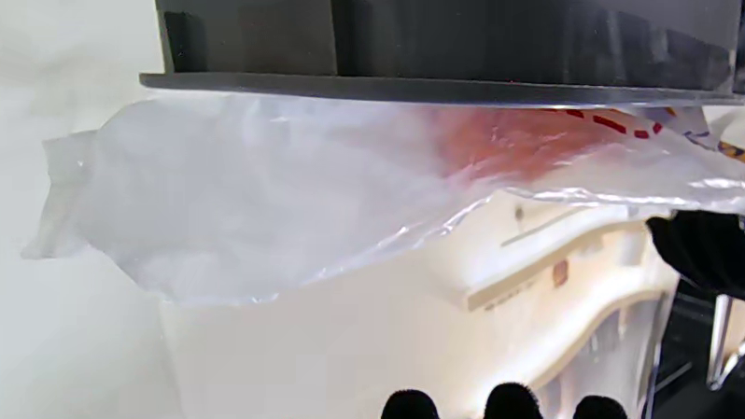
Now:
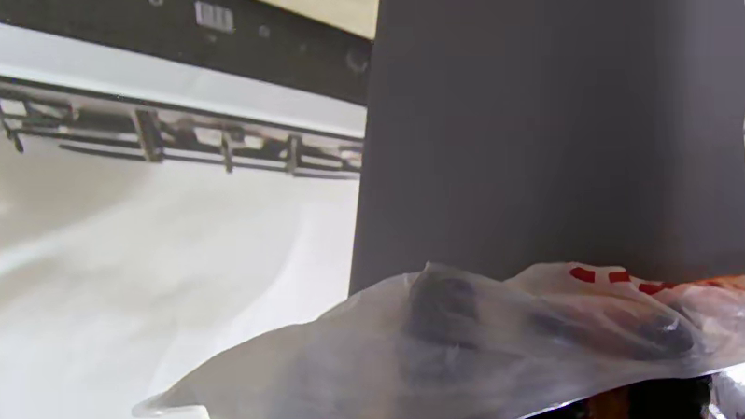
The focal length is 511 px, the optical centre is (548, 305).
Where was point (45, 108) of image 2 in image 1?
out of view
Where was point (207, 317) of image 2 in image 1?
[111, 95]
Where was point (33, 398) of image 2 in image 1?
out of view
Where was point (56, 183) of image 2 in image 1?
out of view
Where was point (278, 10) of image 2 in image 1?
out of view
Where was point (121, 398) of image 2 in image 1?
[30, 182]
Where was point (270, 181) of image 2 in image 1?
out of view
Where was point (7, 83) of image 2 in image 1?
out of view
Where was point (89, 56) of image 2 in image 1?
out of view
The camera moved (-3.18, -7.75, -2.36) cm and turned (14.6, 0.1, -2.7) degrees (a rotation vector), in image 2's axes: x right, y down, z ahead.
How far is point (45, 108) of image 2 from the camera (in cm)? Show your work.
In image 1: out of view, so can't triangulate
Depth by eye ≈ 32.5 cm
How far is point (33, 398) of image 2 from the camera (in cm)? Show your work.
In image 1: out of view, so can't triangulate
Depth by eye ≈ 32.6 cm
